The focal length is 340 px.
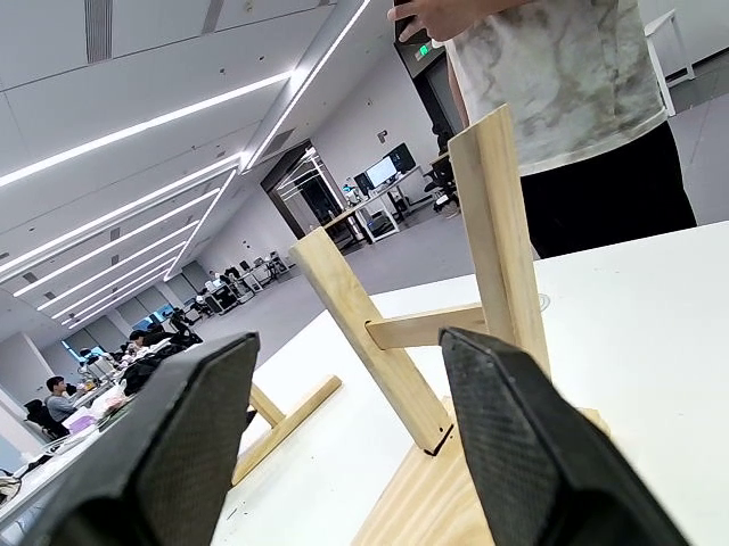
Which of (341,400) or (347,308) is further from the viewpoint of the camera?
(341,400)

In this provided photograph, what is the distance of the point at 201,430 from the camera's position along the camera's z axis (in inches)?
2.66

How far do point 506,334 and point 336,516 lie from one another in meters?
0.26

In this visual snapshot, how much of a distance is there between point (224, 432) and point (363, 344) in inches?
8.85

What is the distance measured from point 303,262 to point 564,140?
2.304ft

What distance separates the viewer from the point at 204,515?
70 millimetres

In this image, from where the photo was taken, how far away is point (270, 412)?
0.55m

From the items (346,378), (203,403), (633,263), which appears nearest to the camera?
(203,403)

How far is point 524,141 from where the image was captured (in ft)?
2.47

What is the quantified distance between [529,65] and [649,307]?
0.58 m

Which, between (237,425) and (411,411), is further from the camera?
(411,411)

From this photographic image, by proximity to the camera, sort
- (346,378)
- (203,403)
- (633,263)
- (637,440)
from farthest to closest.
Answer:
(346,378) → (633,263) → (637,440) → (203,403)

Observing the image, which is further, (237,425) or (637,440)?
(637,440)

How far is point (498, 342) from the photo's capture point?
0.257ft

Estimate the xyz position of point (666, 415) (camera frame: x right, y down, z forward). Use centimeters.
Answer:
(21.7, 8.4, 24.3)

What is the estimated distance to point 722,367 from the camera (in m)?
0.24

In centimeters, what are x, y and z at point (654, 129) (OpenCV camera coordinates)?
(59.3, -33.8, 69.2)

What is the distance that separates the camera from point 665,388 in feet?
0.85

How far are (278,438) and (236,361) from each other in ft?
1.64

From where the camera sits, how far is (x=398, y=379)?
311 mm

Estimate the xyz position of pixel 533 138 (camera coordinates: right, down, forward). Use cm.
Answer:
(37.1, -33.9, 74.1)

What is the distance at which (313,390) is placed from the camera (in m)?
0.57

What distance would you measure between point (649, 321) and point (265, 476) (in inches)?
19.08
